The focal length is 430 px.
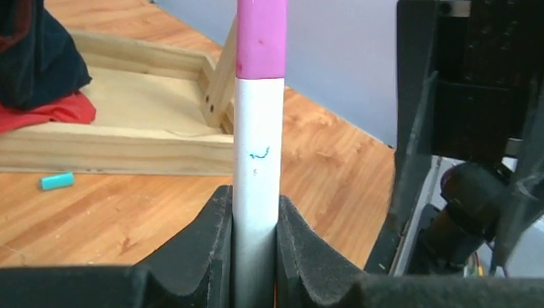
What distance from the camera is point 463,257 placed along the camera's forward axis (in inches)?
21.37

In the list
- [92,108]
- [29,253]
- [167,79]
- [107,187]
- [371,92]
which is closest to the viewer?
[29,253]

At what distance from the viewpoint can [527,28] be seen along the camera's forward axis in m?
0.207

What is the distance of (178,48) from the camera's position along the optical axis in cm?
64.0

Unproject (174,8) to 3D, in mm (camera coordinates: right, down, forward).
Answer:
(-227, -337, 974)

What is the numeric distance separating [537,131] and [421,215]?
443 millimetres

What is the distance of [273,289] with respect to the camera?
11.0 centimetres

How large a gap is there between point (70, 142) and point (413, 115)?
32.9cm

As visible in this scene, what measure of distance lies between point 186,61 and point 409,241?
0.416 metres

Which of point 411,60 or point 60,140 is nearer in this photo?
point 411,60

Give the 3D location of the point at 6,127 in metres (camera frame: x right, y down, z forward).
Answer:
(-0.237, -0.023, 0.368)

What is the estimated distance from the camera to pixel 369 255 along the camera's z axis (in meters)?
0.527

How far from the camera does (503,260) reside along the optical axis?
7.42 inches

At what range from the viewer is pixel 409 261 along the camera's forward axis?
53.7cm

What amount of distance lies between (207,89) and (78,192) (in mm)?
244

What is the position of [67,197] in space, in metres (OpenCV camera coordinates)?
(-0.199, 0.043, 0.406)

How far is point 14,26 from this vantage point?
0.275 metres

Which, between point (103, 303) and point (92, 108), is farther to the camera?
point (92, 108)

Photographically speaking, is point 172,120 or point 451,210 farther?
point 172,120

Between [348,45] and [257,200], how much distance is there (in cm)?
77.3

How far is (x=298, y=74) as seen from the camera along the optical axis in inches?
35.12

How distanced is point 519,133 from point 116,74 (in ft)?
1.735

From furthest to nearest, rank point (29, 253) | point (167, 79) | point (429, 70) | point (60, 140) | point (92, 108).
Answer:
point (167, 79) > point (92, 108) > point (60, 140) > point (29, 253) > point (429, 70)
